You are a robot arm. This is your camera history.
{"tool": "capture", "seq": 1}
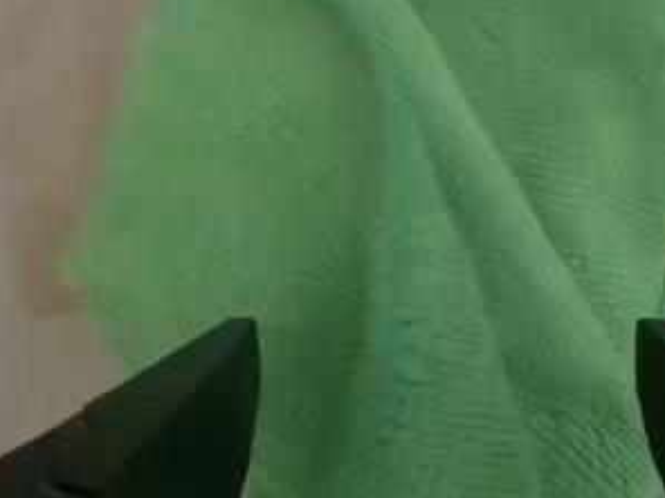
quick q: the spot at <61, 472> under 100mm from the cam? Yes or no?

Yes.

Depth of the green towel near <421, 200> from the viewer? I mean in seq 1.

The green towel near <421, 200> has a depth from the camera of 145mm.

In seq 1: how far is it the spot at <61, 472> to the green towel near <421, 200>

Between the spot at <61, 472> and the green towel near <421, 200>, the distance is 95mm.

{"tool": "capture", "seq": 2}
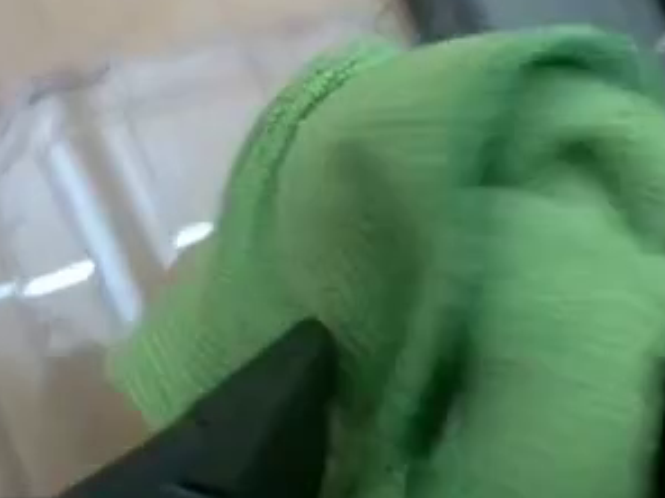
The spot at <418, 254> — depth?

The distance from the camera to the spot at <418, 254> is 87mm.

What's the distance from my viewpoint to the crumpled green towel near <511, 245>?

The camera is separated from the crumpled green towel near <511, 245> by 79mm.

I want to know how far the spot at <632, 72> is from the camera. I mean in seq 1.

The camera sees the spot at <632, 72> at a depth of 148mm.

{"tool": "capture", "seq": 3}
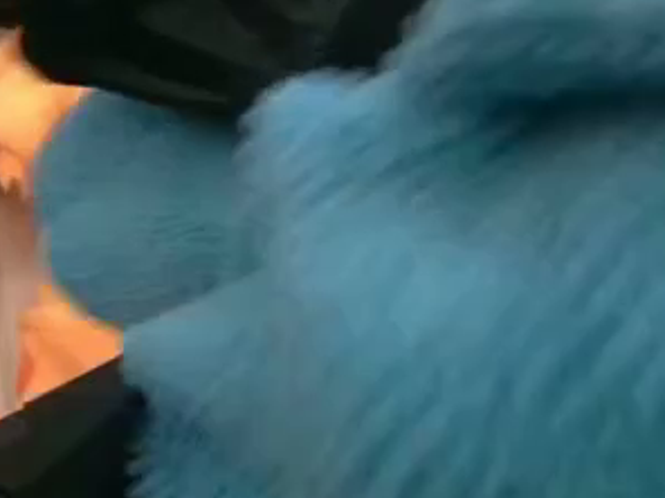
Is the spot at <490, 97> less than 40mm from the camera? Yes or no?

No.

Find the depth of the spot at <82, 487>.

The distance from the camera to the spot at <82, 487> is 72mm.

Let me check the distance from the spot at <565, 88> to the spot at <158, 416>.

Between the spot at <565, 88> and the spot at <158, 416>, the distance is 54mm.

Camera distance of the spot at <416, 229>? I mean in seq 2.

Judging by eye, the spot at <416, 229> is 87mm from the camera.

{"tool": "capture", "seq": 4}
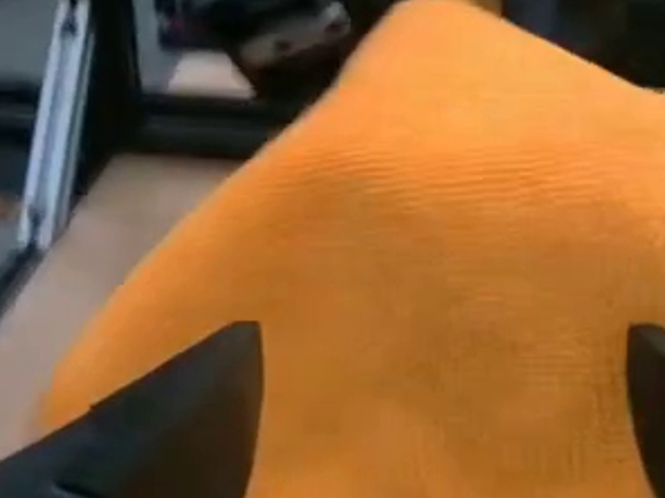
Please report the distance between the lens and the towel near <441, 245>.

The towel near <441, 245> sits 119mm from the camera.

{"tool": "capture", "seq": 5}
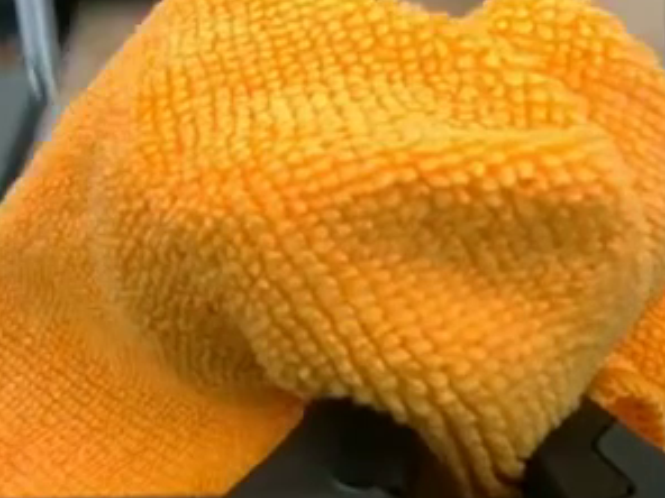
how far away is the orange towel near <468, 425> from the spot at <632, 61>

The segment joining the spot at <632, 61> and the orange towel near <468, 425> has a length of 48mm.

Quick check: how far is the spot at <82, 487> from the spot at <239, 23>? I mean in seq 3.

Going straight from the spot at <82, 487> to the spot at <239, 23> covers 52mm.

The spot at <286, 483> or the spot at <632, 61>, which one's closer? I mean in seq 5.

Between the spot at <632, 61> and the spot at <286, 483>, the one more in the foreground is the spot at <286, 483>.

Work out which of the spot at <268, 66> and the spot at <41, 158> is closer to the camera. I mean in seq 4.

The spot at <268, 66> and the spot at <41, 158> differ in depth, and the closer of them is the spot at <268, 66>.

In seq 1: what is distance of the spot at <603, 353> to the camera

From the lens, the spot at <603, 353> is about 149mm away.

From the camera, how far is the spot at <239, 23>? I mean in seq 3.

The spot at <239, 23> lies at roughly 85mm from the camera.

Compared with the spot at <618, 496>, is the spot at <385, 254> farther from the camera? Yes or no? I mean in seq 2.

Yes.

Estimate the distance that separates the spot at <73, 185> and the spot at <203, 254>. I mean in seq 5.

The actual distance between the spot at <73, 185> and the spot at <203, 254> is close to 37mm.

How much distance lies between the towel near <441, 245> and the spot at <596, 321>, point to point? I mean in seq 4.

The vector from the towel near <441, 245> to the spot at <596, 321> has a length of 27mm.

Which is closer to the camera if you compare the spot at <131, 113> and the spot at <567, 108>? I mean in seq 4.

Comparing how far the spot at <131, 113> and the spot at <567, 108> are from the camera, the nearer is the spot at <567, 108>.

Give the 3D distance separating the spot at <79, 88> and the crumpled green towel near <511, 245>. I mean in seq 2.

The distance of the spot at <79, 88> from the crumpled green towel near <511, 245> is about 182mm.

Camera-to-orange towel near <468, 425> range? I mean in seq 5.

Along the camera's viewing axis, the orange towel near <468, 425> is 72mm out.

